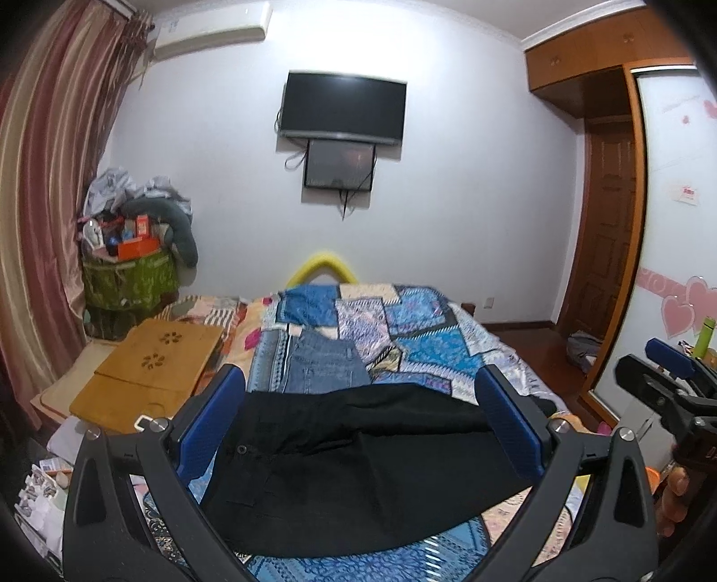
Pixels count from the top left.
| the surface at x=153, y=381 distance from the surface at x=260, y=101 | 1.6 meters |
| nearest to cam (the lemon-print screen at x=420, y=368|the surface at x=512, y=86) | not in this picture |
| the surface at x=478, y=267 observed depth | 1.9 meters |
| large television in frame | yep |
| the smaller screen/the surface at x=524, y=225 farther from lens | the surface at x=524, y=225 |
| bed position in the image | x=429, y=349 |
